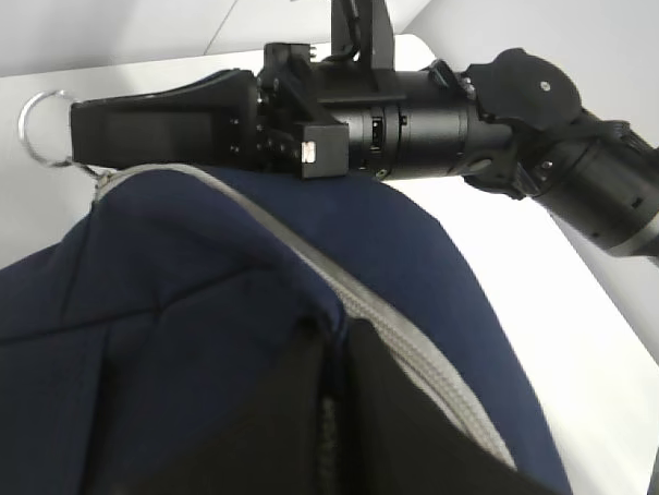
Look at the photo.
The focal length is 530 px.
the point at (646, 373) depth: 70.1 centimetres
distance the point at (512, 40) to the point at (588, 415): 48.9 centimetres
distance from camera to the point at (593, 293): 72.6 centimetres
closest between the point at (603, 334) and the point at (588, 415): the point at (588, 415)
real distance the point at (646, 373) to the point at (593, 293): 11.5 centimetres
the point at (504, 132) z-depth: 24.2 centimetres
